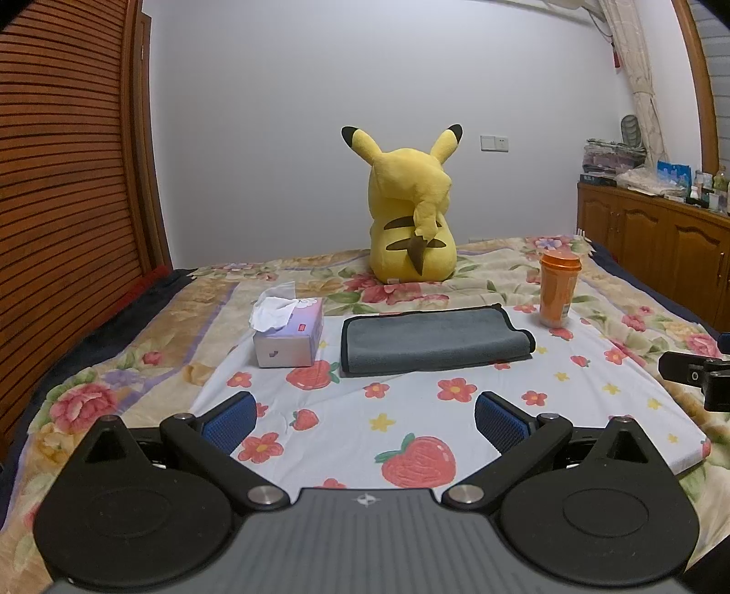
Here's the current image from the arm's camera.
Now find how far the spot at <255, 317> is from the spot at <319, 77>.
a. 92 cm
b. 161 cm
Answer: b
Tell me how far into the scene the spot at <319, 77> sits, measured from the camera.
a. 283 cm
b. 149 cm
Answer: b
What's the 3D distance the spot at <520, 338> to the spot at <290, 44>?
a. 87 cm
b. 412 cm
c. 189 cm
d. 40 cm
Answer: c
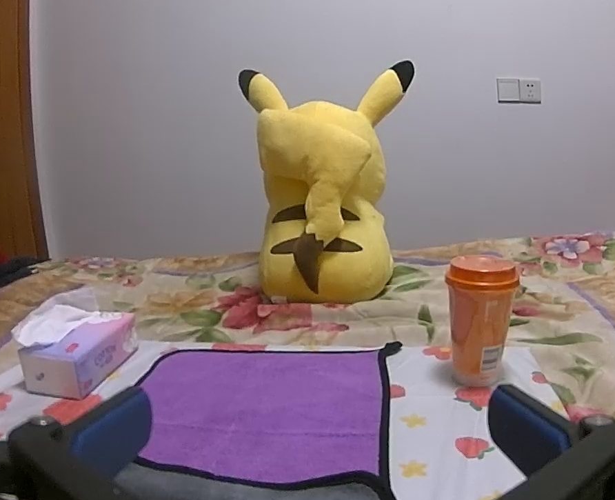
Now find how far the spot at <385, 56> is from the spot at <92, 117>.
a. 120 cm
b. 226 cm
c. 425 cm
d. 800 cm
Answer: a
Tell me how far into the scene the spot at <600, 77> sits, measured from the camera.
a. 165 cm
b. 45 cm
c. 86 cm
Answer: a
What's the 3D distance the spot at <592, 43> to the spot at <600, 77>?
a. 21 cm
b. 14 cm
c. 32 cm
Answer: b
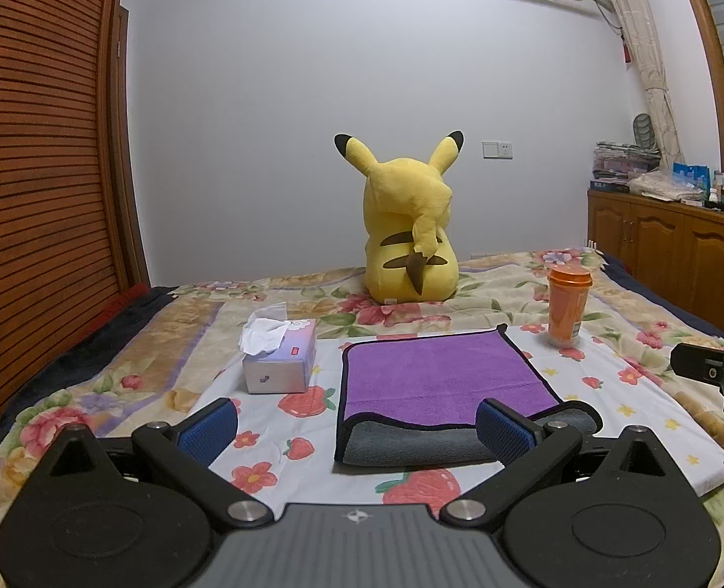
Now find how far the spot at <228, 340> is from the spot at <275, 187>.
a. 70 cm
b. 395 cm
c. 222 cm
d. 125 cm
Answer: d
Tell me how far into the scene the spot at <67, 248> sits, measured from the camera.
a. 65 cm
b. 121 cm
Answer: a
What's the 3D distance the spot at <386, 70> to the spot at <626, 399>?
a. 113 cm
b. 180 cm
Answer: b
